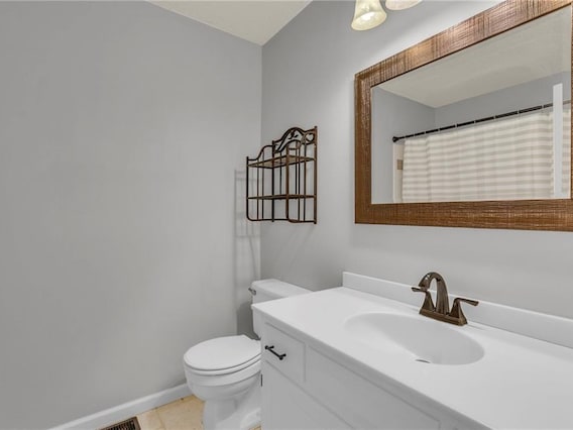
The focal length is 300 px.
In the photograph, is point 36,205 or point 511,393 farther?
point 36,205

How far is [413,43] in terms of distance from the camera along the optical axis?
123cm

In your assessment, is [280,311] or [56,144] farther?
[56,144]

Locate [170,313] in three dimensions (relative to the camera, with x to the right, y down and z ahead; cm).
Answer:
(-71, 61, 187)

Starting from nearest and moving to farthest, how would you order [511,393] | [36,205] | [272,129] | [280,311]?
1. [511,393]
2. [280,311]
3. [36,205]
4. [272,129]

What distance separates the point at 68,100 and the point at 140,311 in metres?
1.21

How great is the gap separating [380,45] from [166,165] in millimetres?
1337

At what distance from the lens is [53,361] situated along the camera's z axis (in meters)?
1.55

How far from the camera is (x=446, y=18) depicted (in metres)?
1.12

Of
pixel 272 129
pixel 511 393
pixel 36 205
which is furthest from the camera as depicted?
pixel 272 129

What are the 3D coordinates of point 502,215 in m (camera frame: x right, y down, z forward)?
(0.70, 0.00, 0.97)

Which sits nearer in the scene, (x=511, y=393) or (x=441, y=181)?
(x=511, y=393)

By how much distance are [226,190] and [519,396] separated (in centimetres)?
179

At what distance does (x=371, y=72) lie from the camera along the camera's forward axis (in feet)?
4.54

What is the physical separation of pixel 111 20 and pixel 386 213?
71.3 inches

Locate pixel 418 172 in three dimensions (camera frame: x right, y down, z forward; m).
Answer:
(0.54, -0.18, 1.23)

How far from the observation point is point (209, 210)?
2003 millimetres

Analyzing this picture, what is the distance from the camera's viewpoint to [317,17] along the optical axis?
1720 millimetres

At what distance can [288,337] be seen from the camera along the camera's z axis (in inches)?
40.3

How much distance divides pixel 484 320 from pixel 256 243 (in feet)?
4.97

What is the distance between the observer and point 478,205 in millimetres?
1029

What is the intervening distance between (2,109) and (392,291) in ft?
6.48

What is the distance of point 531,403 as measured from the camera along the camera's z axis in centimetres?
58
